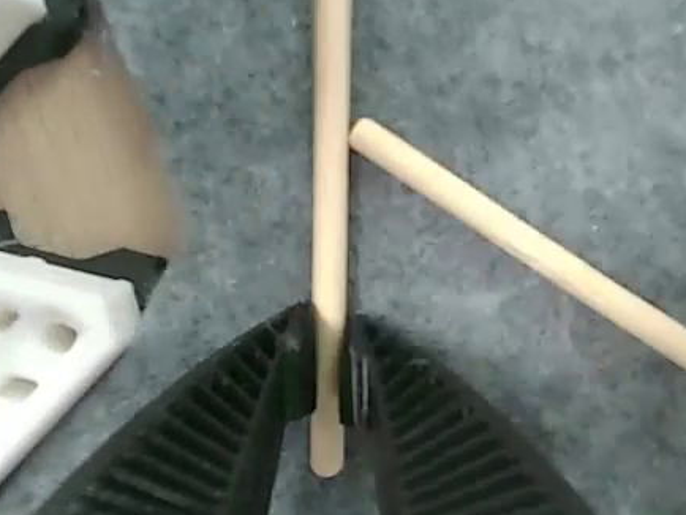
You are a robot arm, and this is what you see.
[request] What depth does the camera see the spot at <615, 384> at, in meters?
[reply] 0.137 metres.
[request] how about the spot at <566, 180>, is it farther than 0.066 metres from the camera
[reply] Yep.
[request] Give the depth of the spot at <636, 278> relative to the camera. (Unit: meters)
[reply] 0.135 metres.
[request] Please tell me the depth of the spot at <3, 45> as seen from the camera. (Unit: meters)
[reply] 0.130 metres.
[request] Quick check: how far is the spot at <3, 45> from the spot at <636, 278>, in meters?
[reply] 0.124 metres.
